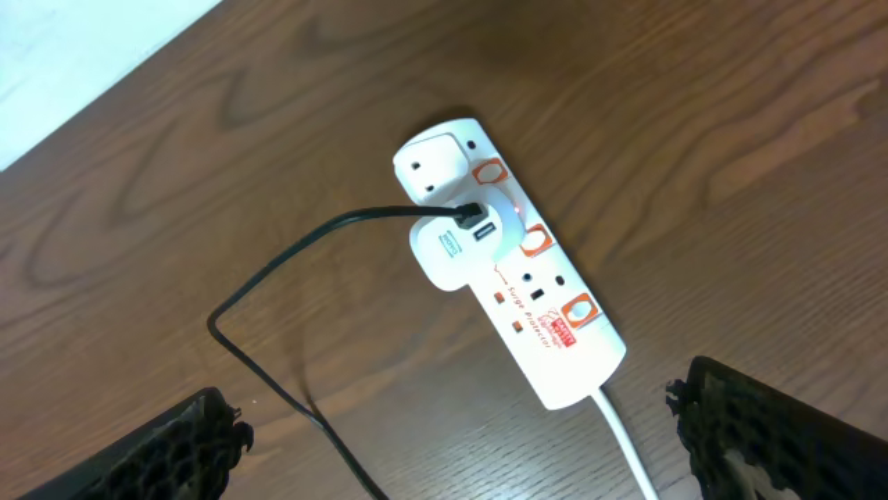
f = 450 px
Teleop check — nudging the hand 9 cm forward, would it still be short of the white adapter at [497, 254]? yes
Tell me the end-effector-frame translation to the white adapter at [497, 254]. The hand-frame displacement from the fingertips to the white adapter at [497, 254] is 3.3 cm to the right, 4.5 cm down and 17.3 cm forward.
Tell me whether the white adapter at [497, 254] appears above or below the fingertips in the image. The white adapter at [497, 254] appears above the fingertips in the image.
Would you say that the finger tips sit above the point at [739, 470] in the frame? Yes.
